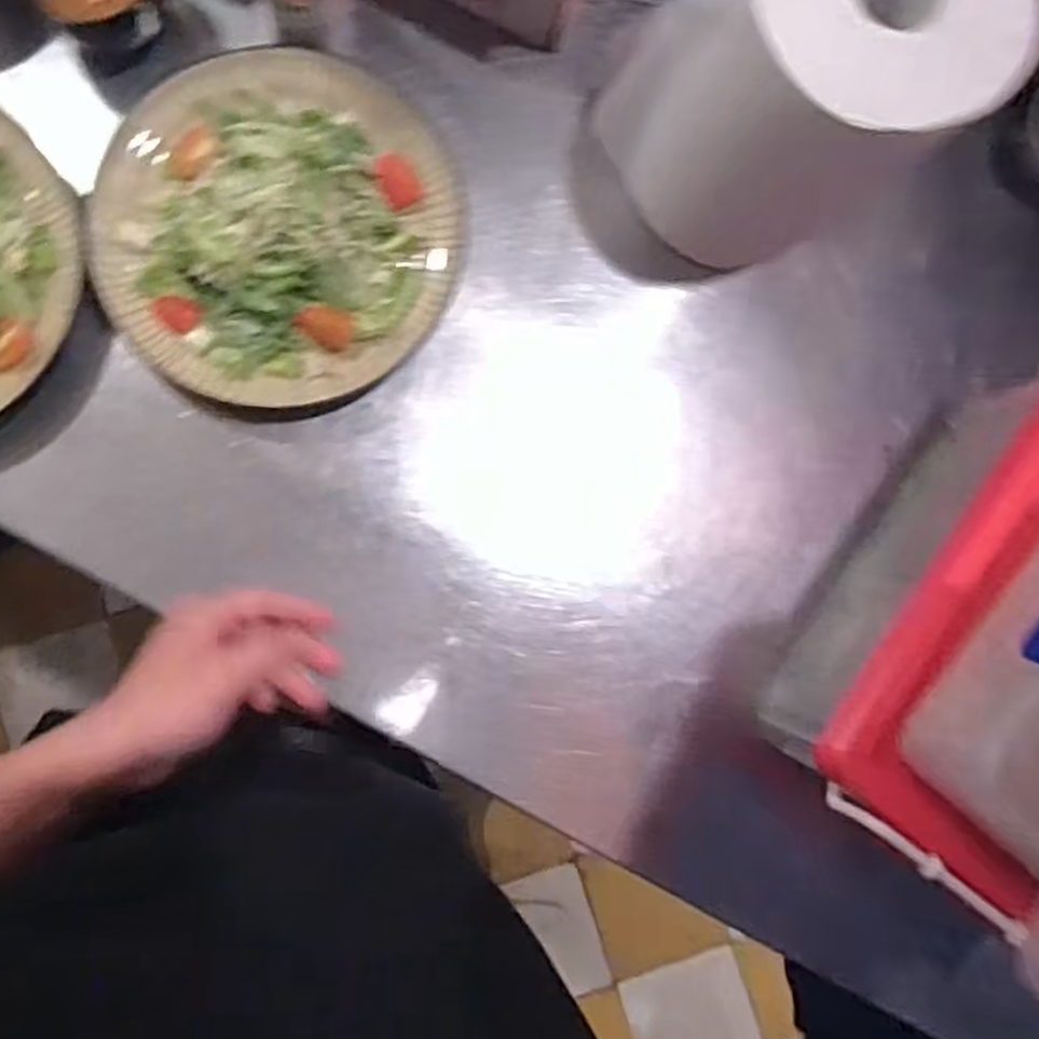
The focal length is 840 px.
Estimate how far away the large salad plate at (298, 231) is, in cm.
55.5
